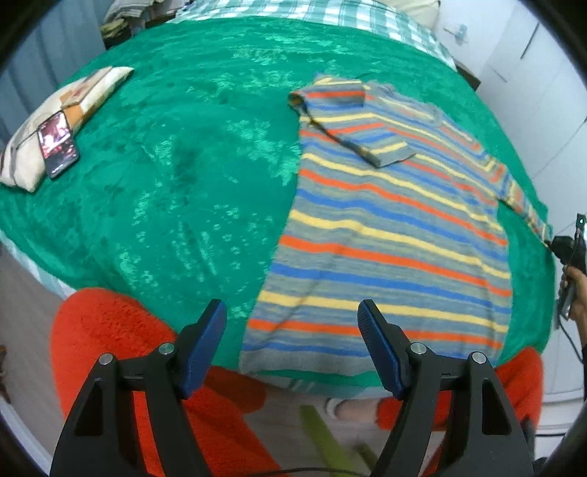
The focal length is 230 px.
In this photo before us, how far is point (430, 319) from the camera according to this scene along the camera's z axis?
0.655ft

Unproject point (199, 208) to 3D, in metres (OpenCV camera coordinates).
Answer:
(-0.098, -0.037, 0.226)

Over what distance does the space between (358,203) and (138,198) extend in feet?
0.83

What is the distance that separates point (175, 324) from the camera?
19.1 centimetres

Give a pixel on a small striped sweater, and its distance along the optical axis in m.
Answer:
[385, 228], 0.232 m

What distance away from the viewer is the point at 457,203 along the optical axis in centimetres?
25.9

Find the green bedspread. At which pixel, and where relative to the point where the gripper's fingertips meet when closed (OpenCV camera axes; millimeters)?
(183, 165), offset (-132, -131, 114)

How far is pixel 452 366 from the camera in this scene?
61 millimetres

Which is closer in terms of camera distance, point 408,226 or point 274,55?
point 408,226

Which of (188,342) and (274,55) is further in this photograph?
(274,55)

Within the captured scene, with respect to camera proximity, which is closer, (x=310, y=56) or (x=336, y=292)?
(x=336, y=292)

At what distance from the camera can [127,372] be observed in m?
0.06

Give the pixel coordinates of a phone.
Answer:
[58,143]

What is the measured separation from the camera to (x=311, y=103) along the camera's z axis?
0.941 feet

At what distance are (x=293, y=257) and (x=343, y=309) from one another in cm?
6.7

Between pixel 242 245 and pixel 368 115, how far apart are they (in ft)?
0.98

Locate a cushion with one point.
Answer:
(29, 160)

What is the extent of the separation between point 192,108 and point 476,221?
473mm

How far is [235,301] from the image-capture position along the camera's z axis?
20.2 cm

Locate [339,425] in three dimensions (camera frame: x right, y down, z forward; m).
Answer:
(0.127, 0.486, 0.452)

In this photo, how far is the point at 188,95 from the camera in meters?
0.30
